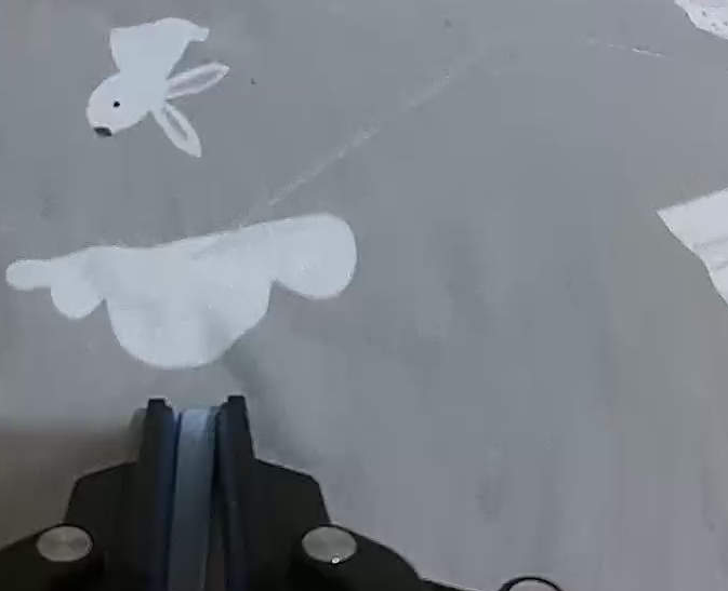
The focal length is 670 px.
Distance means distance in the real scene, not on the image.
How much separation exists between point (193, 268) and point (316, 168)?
4.3 cm

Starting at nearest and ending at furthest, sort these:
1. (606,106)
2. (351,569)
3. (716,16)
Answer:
(351,569) < (606,106) < (716,16)

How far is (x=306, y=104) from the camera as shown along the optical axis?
18.4cm

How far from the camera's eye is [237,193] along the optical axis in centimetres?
16.3

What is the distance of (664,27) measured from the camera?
23.2 cm

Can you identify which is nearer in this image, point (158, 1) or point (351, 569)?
point (351, 569)

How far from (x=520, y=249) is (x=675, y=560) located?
8.3 cm

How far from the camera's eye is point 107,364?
0.437 ft

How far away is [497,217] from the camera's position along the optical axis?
167 millimetres

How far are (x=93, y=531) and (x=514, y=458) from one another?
85 mm

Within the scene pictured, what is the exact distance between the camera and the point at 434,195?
16.9 centimetres

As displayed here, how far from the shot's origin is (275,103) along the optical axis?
18.3 cm

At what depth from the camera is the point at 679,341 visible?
15.2 cm

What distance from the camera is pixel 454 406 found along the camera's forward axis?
0.138m

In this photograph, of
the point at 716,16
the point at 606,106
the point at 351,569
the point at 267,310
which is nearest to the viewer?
the point at 351,569

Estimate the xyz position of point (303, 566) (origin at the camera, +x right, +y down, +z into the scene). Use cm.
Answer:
(-0.6, 3.3, 7.7)

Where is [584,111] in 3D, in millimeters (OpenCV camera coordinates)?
(71, -54, 195)

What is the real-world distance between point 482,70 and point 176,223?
0.109 metres

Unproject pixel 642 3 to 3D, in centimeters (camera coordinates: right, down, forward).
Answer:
(12.2, -11.4, 24.1)

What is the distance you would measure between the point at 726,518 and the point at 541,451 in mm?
50

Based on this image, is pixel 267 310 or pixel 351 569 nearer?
pixel 351 569

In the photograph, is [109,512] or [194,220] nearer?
[109,512]
